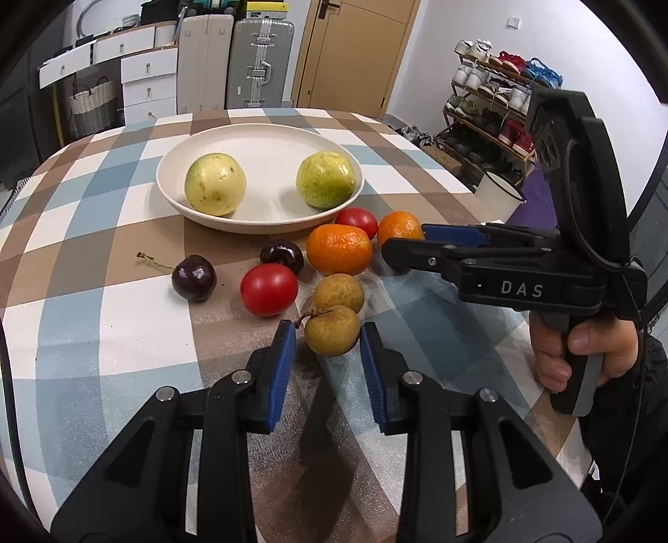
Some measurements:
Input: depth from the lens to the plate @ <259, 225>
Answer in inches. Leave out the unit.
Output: 7.2
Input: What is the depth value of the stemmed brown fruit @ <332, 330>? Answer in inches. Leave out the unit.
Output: 5.0
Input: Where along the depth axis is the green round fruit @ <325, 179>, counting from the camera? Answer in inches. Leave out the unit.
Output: 8.6
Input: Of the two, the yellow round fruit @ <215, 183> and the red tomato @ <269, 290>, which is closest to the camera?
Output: red tomato
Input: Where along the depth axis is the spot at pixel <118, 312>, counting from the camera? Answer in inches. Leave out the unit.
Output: 5.4
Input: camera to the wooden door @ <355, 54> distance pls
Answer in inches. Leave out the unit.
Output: 69.7
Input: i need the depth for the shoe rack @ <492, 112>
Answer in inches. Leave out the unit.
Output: 49.5
